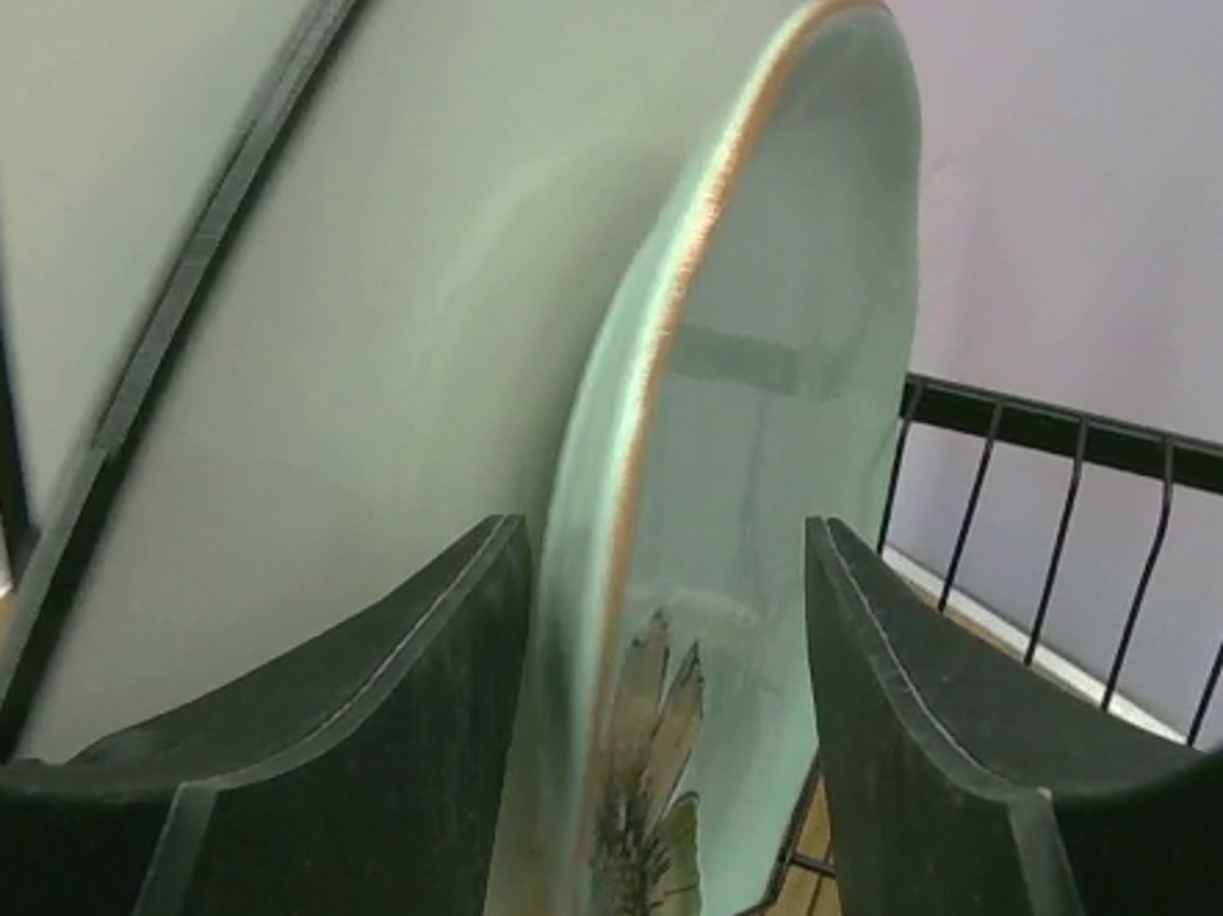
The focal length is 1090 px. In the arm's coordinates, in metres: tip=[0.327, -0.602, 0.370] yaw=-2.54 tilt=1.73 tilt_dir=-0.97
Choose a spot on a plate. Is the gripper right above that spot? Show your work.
Plate: at (682, 759)
Where the gripper would land: (664, 542)
Error right in the image ≈ 0.000 m
Error up in the image ≈ 0.009 m (measured parallel to the ground, though from here the point appears below the landing spot)
Image right, in the arm's axes = (cos(yaw), sin(yaw)) = (cos(-2.54), sin(-2.54)) = (-0.824, -0.566)
Image up, in the arm's axes = (-sin(yaw), cos(yaw)) = (0.566, -0.824)
Move = error right × image right + error up × image up = 0.000 × (-0.824, -0.566) + 0.009 × (0.566, -0.824) = (0.005, -0.007) m
Target = tip + move = (0.327, -0.602) + (0.005, -0.007) = (0.332, -0.609) m
Length of the move = √(0.005² + (-0.007)²) = 0.009 m
Lined up (within 0.02 m)? 0.009 < 0.02, so yes
